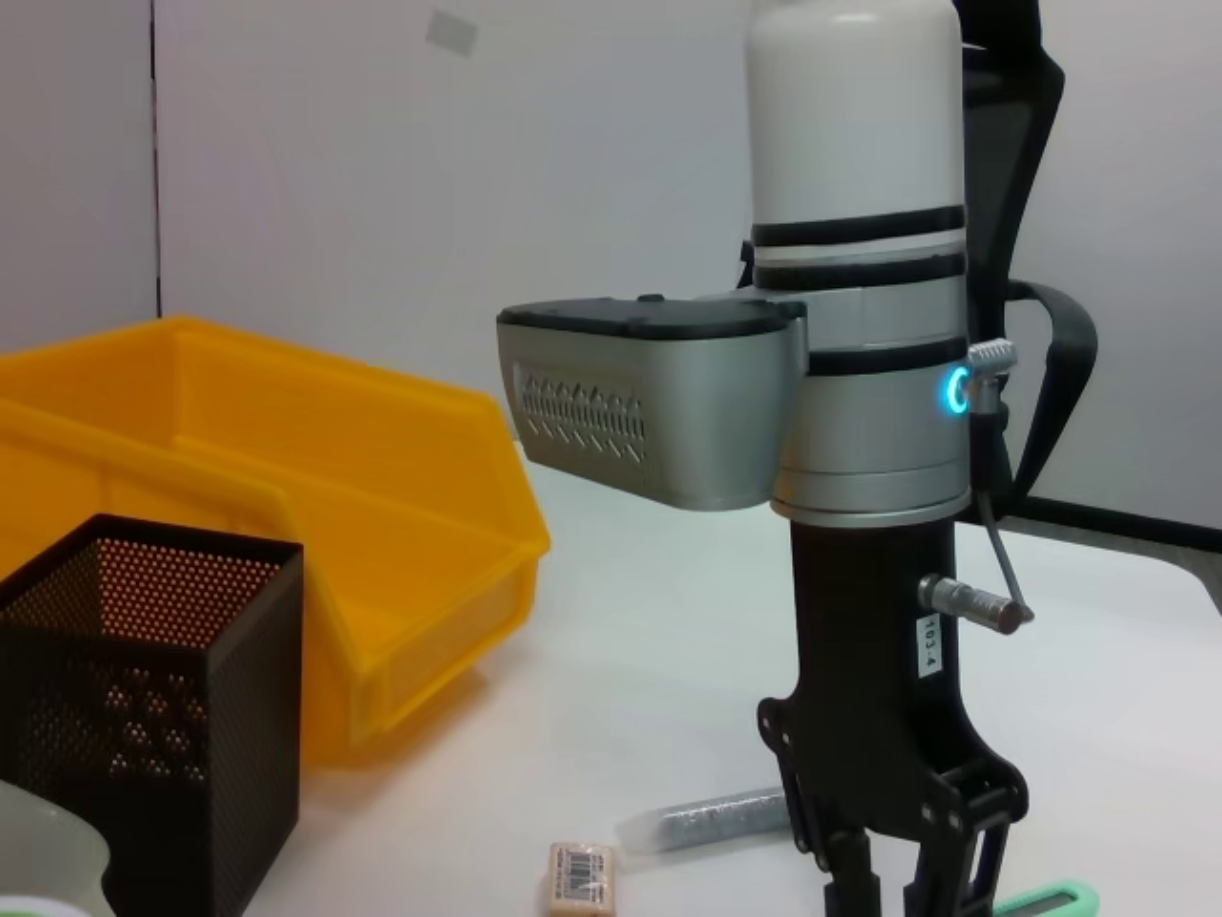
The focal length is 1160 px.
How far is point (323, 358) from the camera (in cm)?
53.6
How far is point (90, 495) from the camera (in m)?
0.438
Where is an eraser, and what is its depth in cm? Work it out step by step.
Pixel: (583, 870)
Endpoints: (548, 880), (613, 880)
Size in the image = 613 − 548 = 65 px
Physical size ≈ 2.1 cm
Depth = focal length × physical size / size in the image = 1160 × 2.1 / 65 = 37.5 cm
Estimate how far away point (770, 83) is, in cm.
26.9
